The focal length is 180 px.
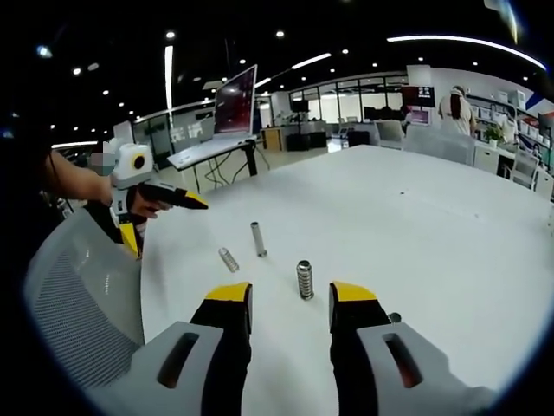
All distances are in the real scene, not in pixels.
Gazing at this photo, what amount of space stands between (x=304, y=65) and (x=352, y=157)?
520.3 cm

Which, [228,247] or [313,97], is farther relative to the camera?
[313,97]

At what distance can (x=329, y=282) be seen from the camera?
0.216 meters

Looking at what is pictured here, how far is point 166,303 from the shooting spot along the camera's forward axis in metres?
0.194

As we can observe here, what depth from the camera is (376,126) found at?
2.210m

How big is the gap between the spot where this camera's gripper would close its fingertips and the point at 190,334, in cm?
8.6

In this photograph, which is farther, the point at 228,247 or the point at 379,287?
the point at 228,247

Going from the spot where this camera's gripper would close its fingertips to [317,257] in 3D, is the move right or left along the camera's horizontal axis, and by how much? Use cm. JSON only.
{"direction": "right", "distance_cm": 4.5}

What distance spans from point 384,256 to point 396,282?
2.05 inches

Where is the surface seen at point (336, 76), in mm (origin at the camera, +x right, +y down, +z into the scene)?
(1693, -4162, 4771)

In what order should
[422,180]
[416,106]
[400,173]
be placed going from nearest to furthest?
[422,180], [400,173], [416,106]

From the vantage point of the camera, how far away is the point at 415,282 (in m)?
0.177

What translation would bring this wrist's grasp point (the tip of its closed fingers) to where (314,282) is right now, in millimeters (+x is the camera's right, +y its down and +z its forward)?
(35, 39, 93)

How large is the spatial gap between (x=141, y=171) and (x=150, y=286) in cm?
18.6

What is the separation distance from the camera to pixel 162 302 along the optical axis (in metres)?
0.195

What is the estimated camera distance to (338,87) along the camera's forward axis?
4.908 meters

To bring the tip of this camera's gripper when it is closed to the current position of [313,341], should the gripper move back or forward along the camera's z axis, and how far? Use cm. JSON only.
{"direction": "forward", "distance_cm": 2.0}

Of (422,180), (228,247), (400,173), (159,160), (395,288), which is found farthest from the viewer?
(159,160)

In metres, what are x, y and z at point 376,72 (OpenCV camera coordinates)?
(2.837, -4.044, 4.012)

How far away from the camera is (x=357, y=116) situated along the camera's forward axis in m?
4.941

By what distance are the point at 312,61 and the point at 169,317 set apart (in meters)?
5.335

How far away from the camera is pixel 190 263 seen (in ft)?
0.906

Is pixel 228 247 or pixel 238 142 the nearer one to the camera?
pixel 228 247

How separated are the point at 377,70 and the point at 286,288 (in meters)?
6.303

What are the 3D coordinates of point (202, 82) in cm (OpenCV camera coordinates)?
(-236.5, -353.4, 410.1)

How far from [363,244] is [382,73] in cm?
616.4

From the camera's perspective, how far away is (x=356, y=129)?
4.465m
